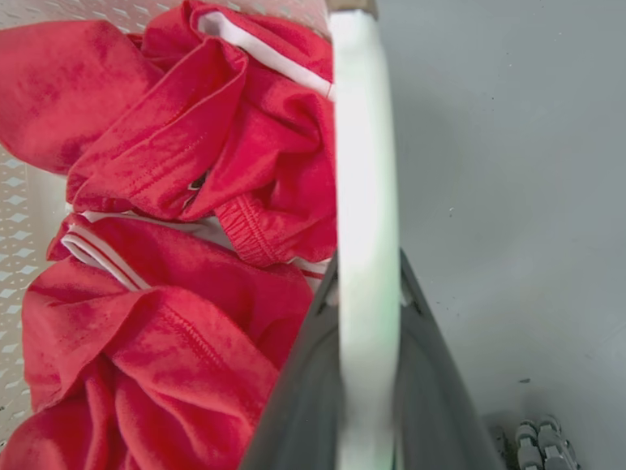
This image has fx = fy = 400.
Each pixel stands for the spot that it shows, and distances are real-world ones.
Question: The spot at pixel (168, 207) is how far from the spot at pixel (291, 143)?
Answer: 0.070 meters

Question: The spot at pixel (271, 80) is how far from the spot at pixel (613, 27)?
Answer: 0.370 meters

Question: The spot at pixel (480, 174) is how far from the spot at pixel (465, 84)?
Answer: 0.098 meters

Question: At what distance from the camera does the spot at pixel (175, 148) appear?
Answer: 0.196 meters

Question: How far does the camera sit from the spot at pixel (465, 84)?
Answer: 0.409 meters

